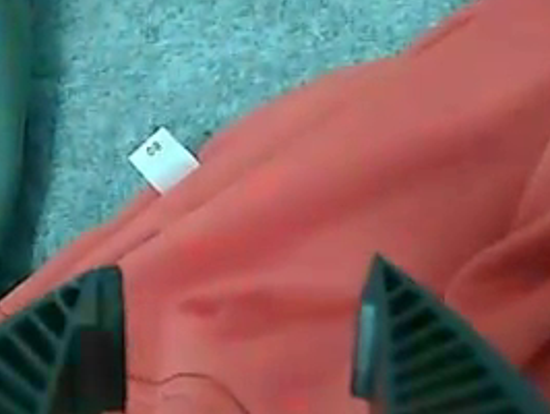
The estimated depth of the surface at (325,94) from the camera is 0.278 metres.
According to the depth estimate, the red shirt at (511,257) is 0.232 metres from the camera.
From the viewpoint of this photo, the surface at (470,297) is 0.232 metres away.
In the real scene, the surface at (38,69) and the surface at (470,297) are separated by 0.179 metres, point to point.
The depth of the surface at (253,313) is 0.254 metres.
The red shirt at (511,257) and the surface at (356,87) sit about 0.069 metres from each other.
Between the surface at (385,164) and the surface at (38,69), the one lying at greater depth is the surface at (38,69).
